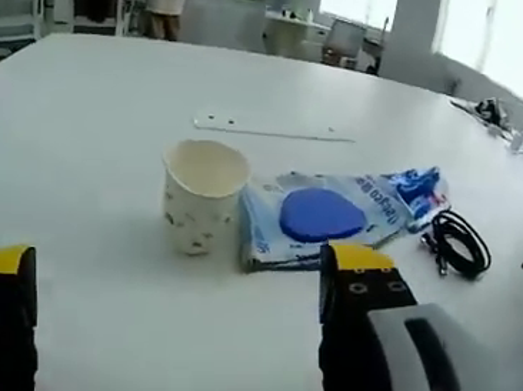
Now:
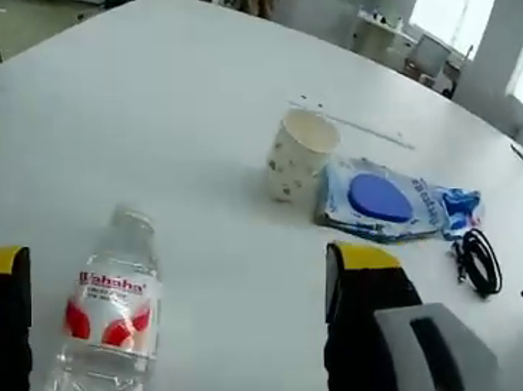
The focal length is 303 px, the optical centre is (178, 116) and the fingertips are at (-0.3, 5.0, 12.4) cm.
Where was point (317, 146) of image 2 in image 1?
[217, 189]
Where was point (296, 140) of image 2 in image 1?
[187, 190]
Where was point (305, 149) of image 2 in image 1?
[201, 198]
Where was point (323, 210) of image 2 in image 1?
[250, 254]
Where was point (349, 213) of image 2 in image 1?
[286, 246]
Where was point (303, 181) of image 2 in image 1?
[213, 231]
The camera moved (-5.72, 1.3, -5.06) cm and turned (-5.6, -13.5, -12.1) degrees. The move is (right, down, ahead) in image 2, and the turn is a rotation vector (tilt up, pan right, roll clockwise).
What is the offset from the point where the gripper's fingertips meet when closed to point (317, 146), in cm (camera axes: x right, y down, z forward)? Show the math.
Same point in image 1: (217, 189)
Lens distortion: too large to triangulate
Depth by eye: about 26.5 cm
Right of the camera: about 13.2 cm
Down from the camera: about 2.8 cm
Offset = (right, down, depth) - fingertips = (13.2, 2.8, 26.5) - (-0.3, 5.0, 12.4) = (13.5, -2.2, 14.1) cm
Between the fingers? no
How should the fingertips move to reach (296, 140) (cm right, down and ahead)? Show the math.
Same point in image 1: (187, 190)
Lens distortion: too large to triangulate
Depth by eye: about 24.5 cm
Right of the camera: about 10.1 cm
Down from the camera: about 2.0 cm
Offset = (right, down, depth) - fingertips = (10.1, 2.0, 24.5) - (-0.3, 5.0, 12.4) = (10.4, -3.0, 12.1) cm
Between the fingers? no
